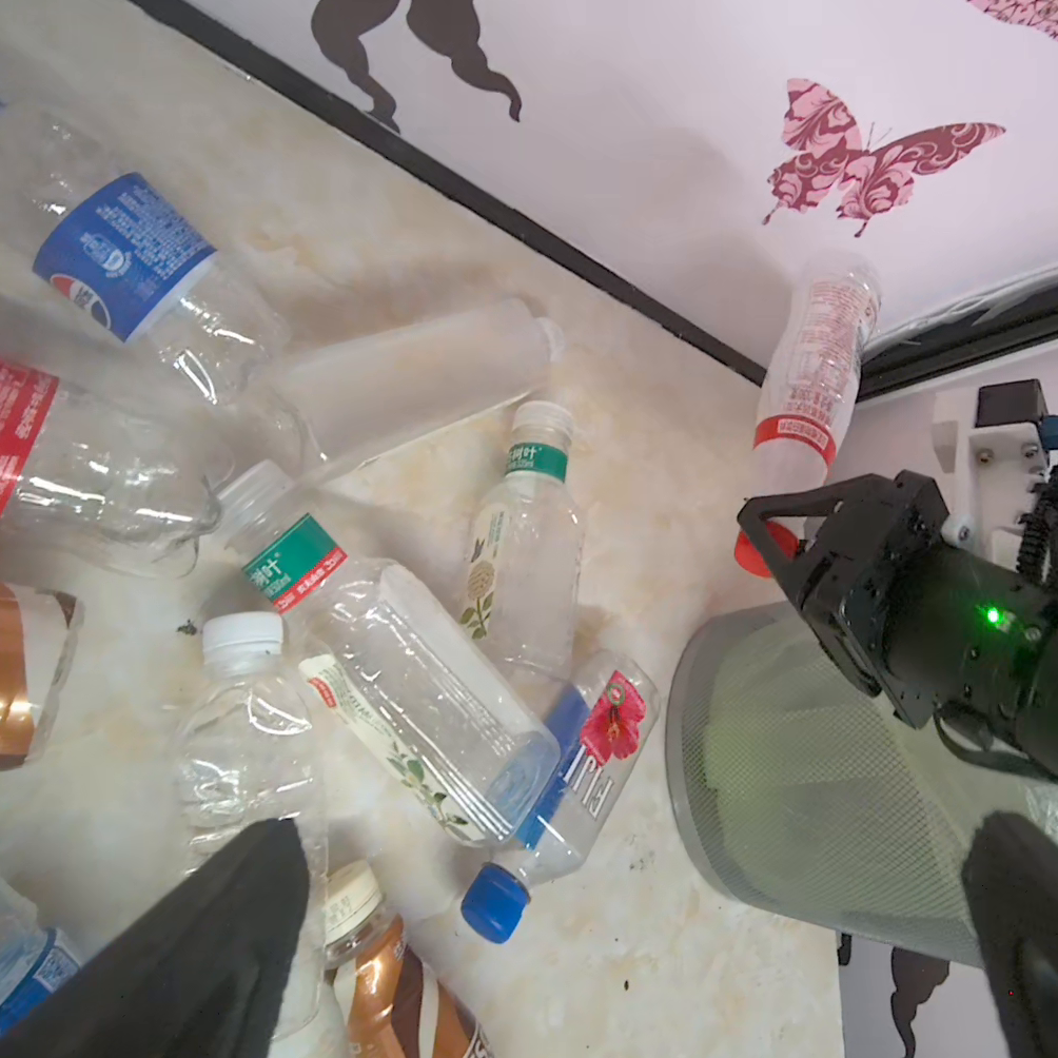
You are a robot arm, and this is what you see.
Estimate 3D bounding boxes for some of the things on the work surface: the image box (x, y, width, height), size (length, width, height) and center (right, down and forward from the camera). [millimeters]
- plastic bottle green label: [243, 513, 105, 99], [30, 27, 47], [-116, 14, 360] mm
- plastic bottle blue cap: [462, 863, 68, 81], [26, 24, 42], [-26, 180, 402] mm

